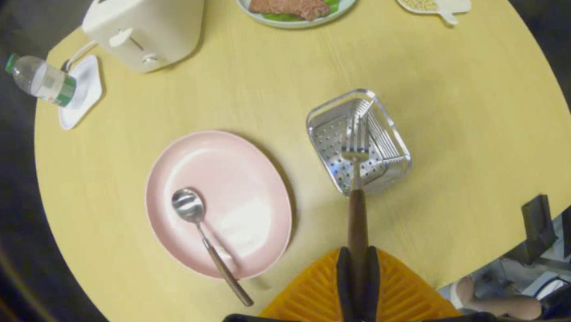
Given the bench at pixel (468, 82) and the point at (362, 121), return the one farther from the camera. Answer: the bench at pixel (468, 82)
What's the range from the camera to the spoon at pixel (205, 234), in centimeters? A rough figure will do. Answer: approx. 34 cm
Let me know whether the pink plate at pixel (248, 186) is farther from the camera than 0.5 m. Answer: no
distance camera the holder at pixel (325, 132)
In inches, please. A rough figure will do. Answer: approx. 12 in
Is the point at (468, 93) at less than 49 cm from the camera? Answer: yes
